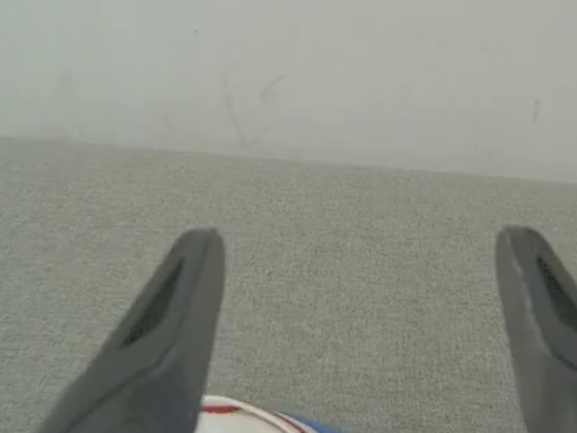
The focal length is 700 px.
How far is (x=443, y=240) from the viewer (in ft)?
1.20

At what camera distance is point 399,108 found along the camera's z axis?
59.1 centimetres

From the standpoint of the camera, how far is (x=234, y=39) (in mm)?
576

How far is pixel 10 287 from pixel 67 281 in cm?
2.5

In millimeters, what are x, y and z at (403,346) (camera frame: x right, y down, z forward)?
(49, 54, 297)

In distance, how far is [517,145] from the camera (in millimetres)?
594

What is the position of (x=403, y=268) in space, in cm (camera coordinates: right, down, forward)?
(5.6, 2.5, 34.1)

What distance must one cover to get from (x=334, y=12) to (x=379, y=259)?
274 millimetres

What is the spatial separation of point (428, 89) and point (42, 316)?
1.211ft

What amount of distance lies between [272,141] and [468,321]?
1.154 ft

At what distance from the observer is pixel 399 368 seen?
0.28 meters

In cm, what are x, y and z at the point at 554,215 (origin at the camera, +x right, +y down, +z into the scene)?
(15.5, 0.0, 39.5)

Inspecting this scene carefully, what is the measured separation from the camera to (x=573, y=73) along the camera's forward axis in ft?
1.80

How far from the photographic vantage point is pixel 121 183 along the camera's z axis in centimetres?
42.5

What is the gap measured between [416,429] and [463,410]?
0.068ft

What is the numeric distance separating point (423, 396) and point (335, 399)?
0.112ft

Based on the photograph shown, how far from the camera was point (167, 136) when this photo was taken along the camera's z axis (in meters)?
0.64

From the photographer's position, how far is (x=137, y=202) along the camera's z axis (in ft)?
1.33
